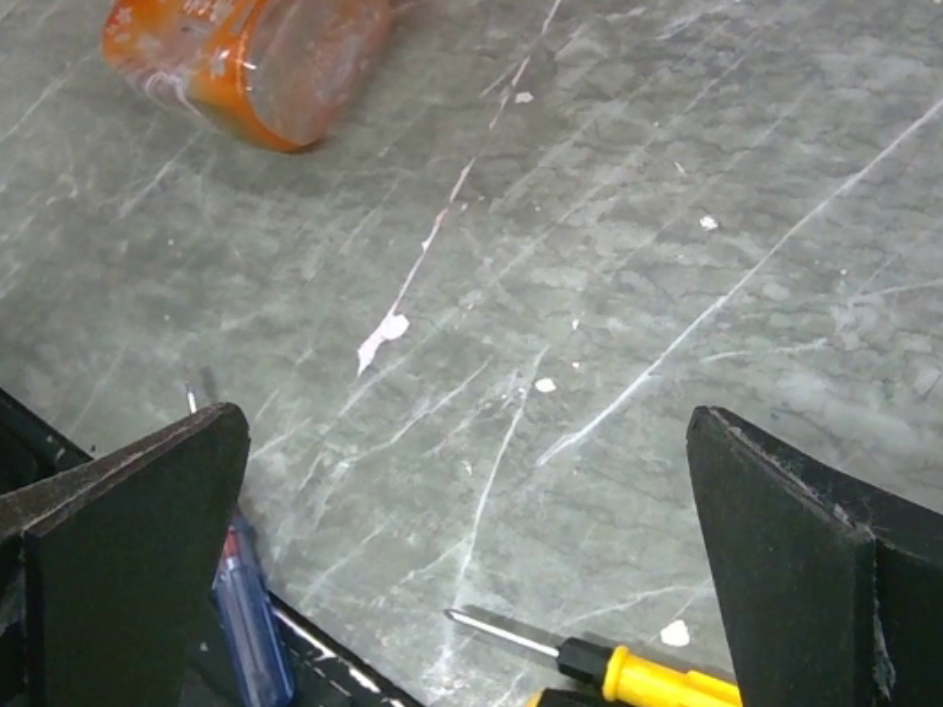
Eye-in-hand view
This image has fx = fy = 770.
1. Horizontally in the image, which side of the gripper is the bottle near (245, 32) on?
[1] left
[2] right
[1]
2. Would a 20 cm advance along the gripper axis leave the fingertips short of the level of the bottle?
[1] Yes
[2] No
[1]
